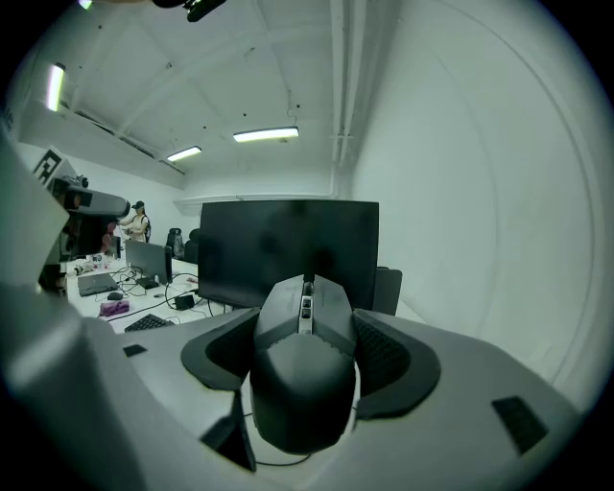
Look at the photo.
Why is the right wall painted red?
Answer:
The wall on the right is white, not red.
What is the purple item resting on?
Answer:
The purple item is on the desk.
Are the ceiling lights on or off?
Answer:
On
Which is the far one, the spot at pixel (314, 158) or the spot at pixel (422, 226)?
Answer:
The spot at pixel (314, 158).
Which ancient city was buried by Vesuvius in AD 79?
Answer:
Pompeii
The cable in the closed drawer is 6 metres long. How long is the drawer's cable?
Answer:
6 metres
